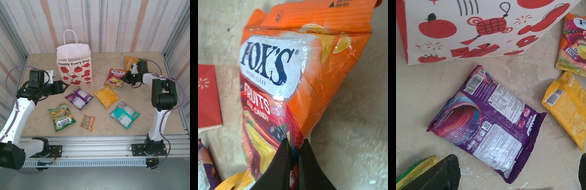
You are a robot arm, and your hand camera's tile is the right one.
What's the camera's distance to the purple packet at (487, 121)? About 28.3 centimeters
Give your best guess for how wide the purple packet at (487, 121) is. About 15.2 centimeters
